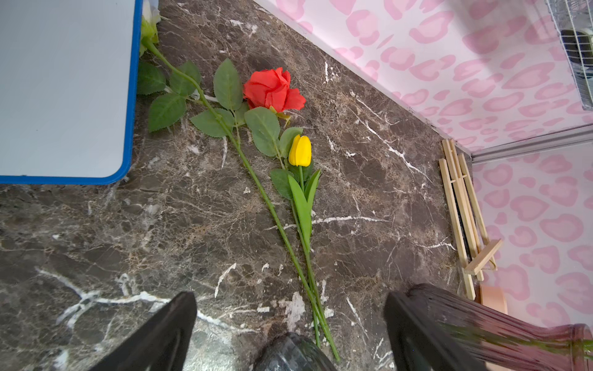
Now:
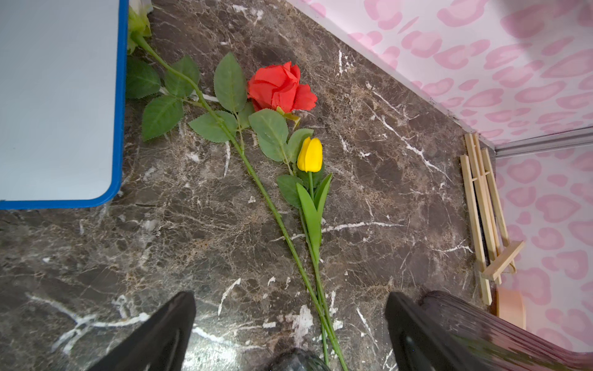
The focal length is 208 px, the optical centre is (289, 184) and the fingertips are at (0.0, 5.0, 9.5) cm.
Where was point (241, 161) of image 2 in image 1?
[237, 155]
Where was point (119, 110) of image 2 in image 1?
[130, 100]
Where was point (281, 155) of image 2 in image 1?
[274, 151]
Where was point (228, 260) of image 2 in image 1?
[224, 245]
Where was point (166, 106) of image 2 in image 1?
[171, 102]
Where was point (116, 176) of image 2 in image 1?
[127, 157]
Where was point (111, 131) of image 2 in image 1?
[123, 119]
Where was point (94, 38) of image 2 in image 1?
[112, 39]
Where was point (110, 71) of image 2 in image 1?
[125, 67]
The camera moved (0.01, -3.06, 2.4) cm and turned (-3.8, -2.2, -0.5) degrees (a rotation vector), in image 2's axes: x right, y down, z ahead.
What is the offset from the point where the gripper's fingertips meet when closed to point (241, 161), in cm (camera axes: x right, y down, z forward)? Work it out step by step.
In image 1: (237, 155)
Lens distortion: small
Without the rotation = (237, 155) rotated by (3.8, 2.2, 0.5) degrees = (245, 141)
Disparity in y = 141 - 161 = -20 px
Pixels from centre = 141 - 184 = -43 px
Depth = (focal length · move down - pixels from centre · move ahead) / disparity = (208 · (-3.06) - (-43) · 2.4) / (-20) = (-636.48 - (-103.2)) / (-20) = -533.28 / (-20) = 26.7 cm
Right of the camera ≈ -6.2 cm
Down from the camera ≈ -2.8 cm
Offset = (right, down, depth) - fingertips = (-6.2, -2.8, 26.7) - (0.0, 5.0, 9.5) = (-6.2, -7.8, 17.2) cm
Between the fingers? no
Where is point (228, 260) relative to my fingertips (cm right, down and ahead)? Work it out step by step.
In image 1: (224, 245)
Lens distortion: small
Without the rotation = (224, 245) rotated by (3.8, 2.2, 0.5) degrees = (233, 229)
Disparity in y = 229 - 260 = -31 px
Pixels from centre = 229 - 184 = 45 px
Depth = (focal length · move down - pixels from centre · move ahead) / disparity = (208 · (-3.06) - 45 · 2.4) / (-31) = (-636.48 - 108) / (-31) = -744.48 / (-31) = 24.0 cm
Right of the camera ≈ -7.1 cm
Down from the camera ≈ 8.2 cm
Offset = (right, down, depth) - fingertips = (-7.1, 8.2, 24.0) - (0.0, 5.0, 9.5) = (-7.1, 3.2, 14.5) cm
Between the fingers? no
